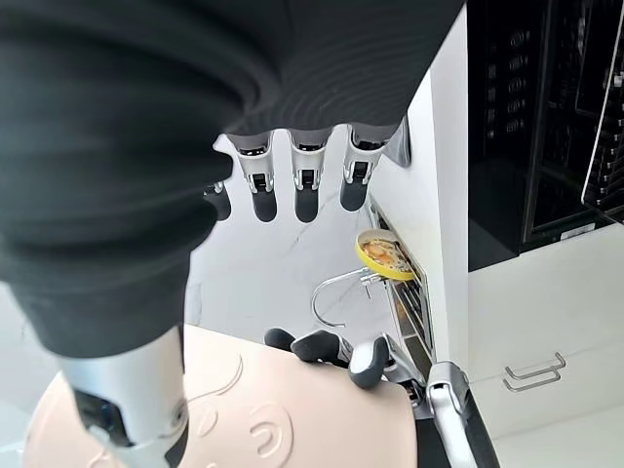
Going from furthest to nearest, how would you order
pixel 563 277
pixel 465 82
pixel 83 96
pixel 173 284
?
pixel 563 277 → pixel 465 82 → pixel 173 284 → pixel 83 96

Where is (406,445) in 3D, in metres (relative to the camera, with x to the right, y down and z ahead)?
(0.045, 0.080, 0.127)

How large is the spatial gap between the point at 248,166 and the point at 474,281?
1.675 feet

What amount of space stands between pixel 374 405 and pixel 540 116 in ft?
1.410

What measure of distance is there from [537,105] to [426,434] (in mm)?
407

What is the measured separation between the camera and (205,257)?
1124mm

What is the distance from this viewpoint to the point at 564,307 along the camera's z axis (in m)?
0.600

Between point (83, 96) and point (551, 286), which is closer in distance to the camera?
point (83, 96)

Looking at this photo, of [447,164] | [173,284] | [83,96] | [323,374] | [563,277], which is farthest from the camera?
[563,277]

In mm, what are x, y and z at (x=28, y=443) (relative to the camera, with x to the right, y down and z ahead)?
(-115, 82, 130)

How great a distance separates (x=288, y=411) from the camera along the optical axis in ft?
0.437

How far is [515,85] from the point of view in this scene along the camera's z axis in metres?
0.354

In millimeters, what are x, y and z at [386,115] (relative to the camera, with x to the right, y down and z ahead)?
(27, -41, 93)

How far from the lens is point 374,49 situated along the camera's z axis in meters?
0.066

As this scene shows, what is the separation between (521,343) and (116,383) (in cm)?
81.4

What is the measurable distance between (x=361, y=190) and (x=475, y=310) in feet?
1.756

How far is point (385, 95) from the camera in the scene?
82 millimetres

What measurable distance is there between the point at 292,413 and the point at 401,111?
4.87 inches

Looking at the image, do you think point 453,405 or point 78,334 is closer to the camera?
point 78,334

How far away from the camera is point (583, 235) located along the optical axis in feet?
1.627

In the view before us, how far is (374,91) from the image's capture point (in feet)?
0.261

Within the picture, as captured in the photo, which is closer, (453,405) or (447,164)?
(453,405)

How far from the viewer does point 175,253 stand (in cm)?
6.2
